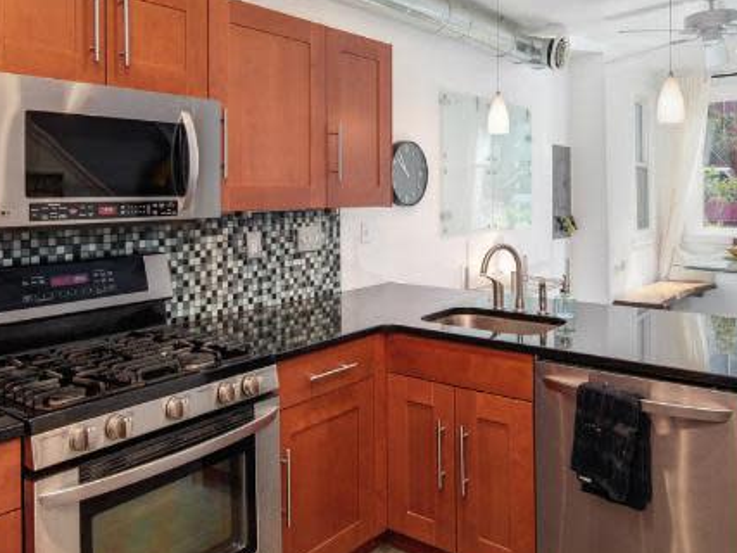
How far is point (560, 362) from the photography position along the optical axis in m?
2.25

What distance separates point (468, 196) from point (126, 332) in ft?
8.51

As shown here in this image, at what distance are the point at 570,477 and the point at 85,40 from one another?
1.98 m

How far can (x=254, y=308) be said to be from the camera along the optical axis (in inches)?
118

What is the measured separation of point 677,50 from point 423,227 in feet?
10.7

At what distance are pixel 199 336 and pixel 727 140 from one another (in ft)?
19.9

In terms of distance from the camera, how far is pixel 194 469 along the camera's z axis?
1929 millimetres

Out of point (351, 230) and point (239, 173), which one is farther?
point (351, 230)

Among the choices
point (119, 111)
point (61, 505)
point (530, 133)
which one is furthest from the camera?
point (530, 133)

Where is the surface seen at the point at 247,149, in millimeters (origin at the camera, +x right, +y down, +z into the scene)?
(-439, -458, 2584)

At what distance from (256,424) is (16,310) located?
2.70 feet

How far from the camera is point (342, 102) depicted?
298cm

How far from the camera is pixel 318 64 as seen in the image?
2853mm

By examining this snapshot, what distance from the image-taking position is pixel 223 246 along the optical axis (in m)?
2.87

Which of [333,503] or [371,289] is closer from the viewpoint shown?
[333,503]

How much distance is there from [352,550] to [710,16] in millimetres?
3253

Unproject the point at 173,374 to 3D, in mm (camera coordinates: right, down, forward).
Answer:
(-523, 263, 1889)

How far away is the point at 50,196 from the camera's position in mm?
1962

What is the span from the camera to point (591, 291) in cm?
587

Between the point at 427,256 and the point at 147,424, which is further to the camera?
the point at 427,256

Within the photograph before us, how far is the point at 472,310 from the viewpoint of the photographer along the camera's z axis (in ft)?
10.2

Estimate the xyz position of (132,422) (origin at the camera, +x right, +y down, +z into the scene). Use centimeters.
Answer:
(-58, 36, 173)

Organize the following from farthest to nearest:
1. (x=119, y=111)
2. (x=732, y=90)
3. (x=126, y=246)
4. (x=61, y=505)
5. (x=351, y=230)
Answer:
(x=732, y=90) > (x=351, y=230) > (x=126, y=246) > (x=119, y=111) > (x=61, y=505)
